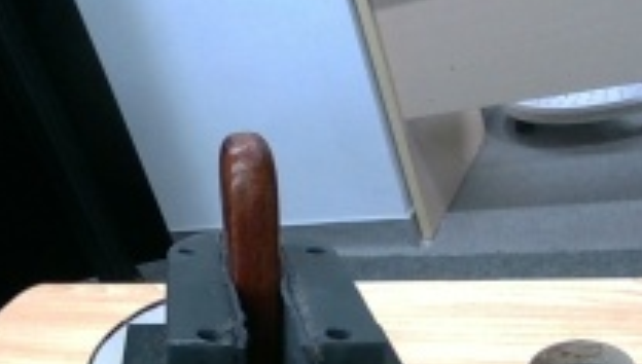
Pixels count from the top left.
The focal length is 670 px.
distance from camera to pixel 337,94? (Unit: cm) 161.3 centimetres
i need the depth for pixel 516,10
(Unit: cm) 140.5 centimetres
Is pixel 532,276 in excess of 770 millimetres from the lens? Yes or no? yes
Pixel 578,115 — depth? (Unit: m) 1.911 metres
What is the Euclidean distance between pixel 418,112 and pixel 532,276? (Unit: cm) 42.6 centimetres
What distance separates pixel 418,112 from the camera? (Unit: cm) 158.2 centimetres
